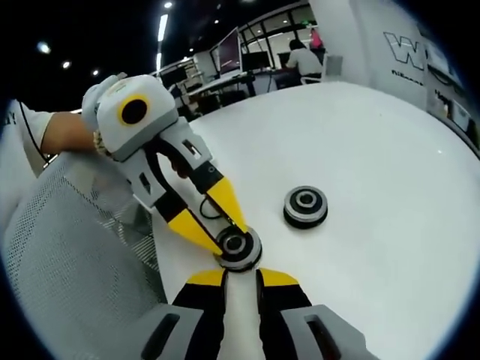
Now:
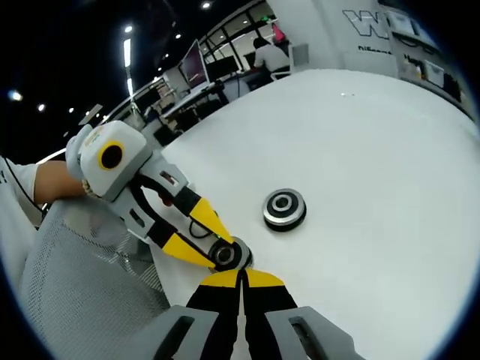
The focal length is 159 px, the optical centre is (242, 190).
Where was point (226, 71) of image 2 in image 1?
[257, 65]
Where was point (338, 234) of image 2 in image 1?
[354, 242]
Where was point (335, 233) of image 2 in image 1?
[351, 241]
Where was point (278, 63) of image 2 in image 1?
[310, 68]
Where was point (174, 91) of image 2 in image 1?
[201, 74]
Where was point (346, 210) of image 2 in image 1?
[364, 221]
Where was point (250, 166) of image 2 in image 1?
[274, 158]
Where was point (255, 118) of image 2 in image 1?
[283, 115]
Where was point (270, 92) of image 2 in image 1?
[302, 93]
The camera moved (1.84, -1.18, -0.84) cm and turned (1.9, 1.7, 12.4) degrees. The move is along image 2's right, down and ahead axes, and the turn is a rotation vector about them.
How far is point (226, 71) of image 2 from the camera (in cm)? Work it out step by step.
Match in image 1: (257, 65)
Lens distortion: too large to triangulate
Estimated depth ≈ 215.0 cm
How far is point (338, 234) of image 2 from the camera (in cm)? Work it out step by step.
Match in image 1: (354, 242)
Lens distortion: too large to triangulate
Estimated depth ≈ 12.3 cm
